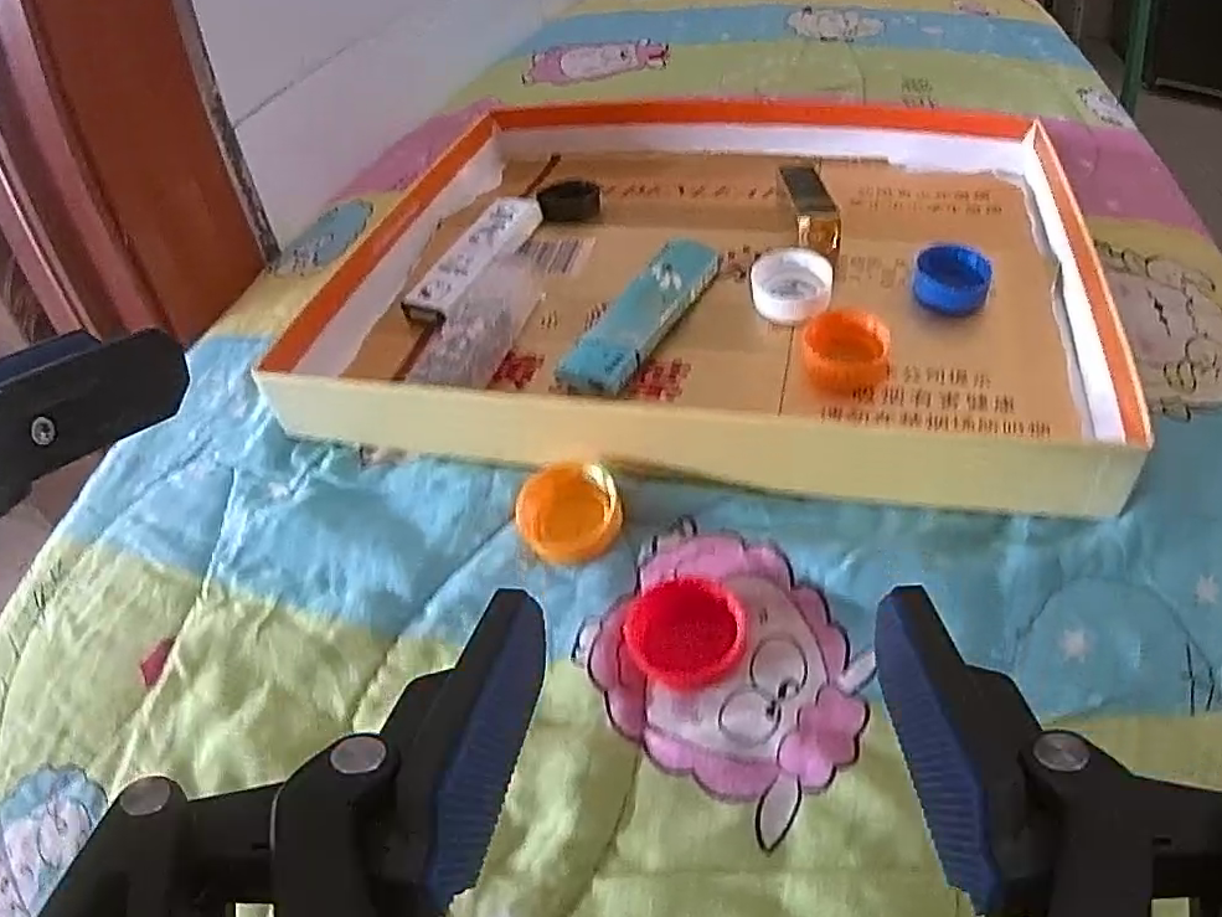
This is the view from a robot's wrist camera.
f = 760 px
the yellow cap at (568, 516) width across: 32 mm
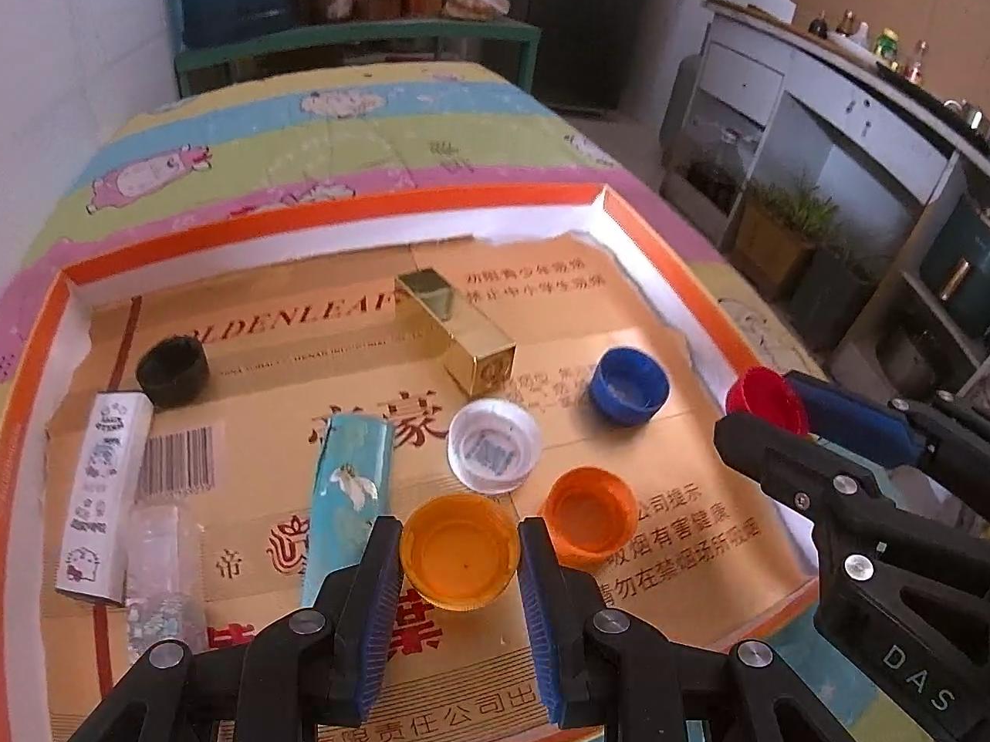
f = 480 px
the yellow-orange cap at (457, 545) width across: 29 mm
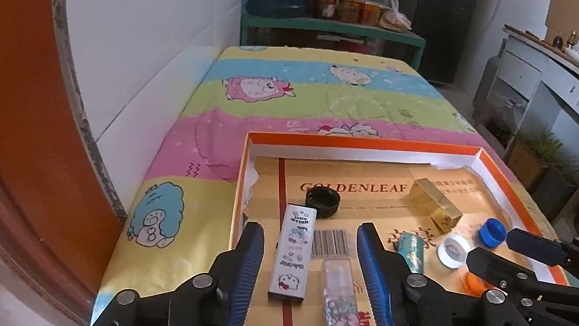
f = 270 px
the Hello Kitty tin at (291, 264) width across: 25 mm
